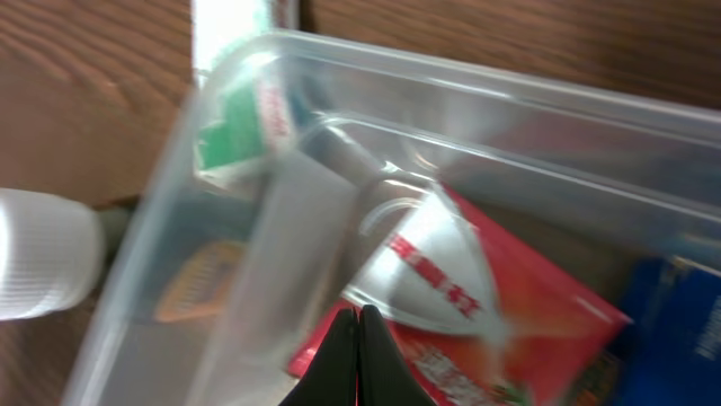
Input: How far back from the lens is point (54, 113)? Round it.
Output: 25 centimetres
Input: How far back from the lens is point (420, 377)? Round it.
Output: 11 centimetres
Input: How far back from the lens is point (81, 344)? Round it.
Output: 21 centimetres
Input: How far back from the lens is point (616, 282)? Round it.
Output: 13 centimetres
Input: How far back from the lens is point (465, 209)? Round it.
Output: 12 centimetres
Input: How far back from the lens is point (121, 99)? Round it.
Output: 23 centimetres
